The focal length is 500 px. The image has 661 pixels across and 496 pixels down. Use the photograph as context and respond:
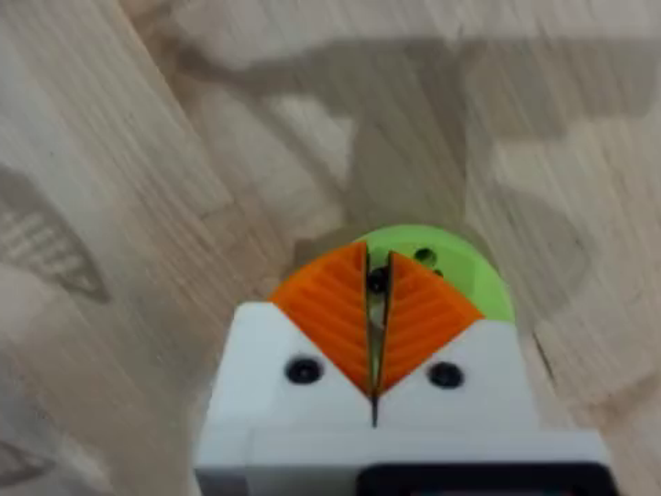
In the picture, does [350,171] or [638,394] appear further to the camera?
[638,394]

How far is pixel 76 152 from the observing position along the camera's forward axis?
221mm

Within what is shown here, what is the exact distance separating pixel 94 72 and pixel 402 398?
180mm

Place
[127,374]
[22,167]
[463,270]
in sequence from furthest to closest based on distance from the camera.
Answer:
1. [127,374]
2. [22,167]
3. [463,270]

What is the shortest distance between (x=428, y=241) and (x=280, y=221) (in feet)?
0.218

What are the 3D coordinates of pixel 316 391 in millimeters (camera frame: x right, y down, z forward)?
(-3, 36, 128)

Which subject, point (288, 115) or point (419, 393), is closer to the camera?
point (419, 393)

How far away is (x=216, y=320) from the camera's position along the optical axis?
23.8 centimetres

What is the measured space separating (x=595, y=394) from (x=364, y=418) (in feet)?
0.571

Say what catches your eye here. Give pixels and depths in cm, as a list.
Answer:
- green round disc (467, 269): 20.0 cm

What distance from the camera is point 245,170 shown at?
0.720 ft

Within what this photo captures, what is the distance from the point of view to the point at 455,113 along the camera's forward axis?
20.9 cm

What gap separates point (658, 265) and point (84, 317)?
265 mm

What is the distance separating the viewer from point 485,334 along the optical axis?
0.506 feet

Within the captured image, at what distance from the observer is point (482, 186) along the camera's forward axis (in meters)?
0.216

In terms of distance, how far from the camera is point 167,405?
0.252m

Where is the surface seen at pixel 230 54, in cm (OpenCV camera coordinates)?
(-4.1, -7.9, 20.8)

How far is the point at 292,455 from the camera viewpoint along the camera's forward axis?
107 millimetres
